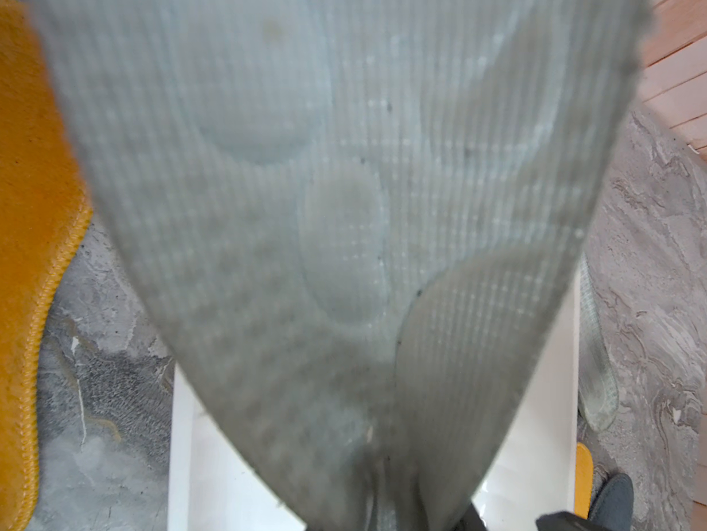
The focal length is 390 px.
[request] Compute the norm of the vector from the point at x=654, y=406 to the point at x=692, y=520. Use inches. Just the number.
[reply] 9.5
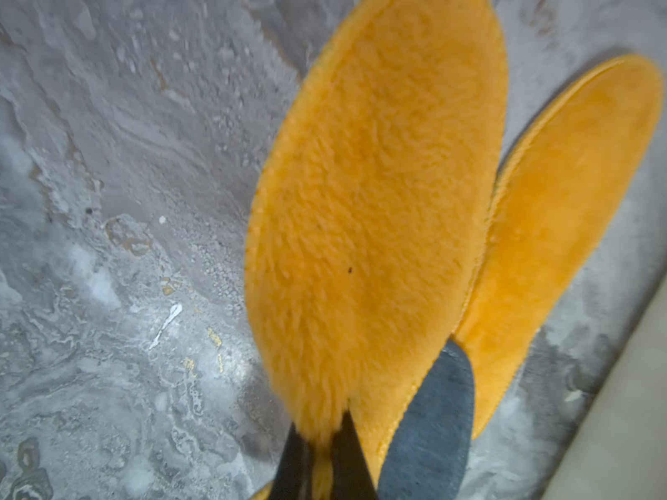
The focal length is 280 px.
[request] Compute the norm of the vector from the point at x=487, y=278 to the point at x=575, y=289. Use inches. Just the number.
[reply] 2.8
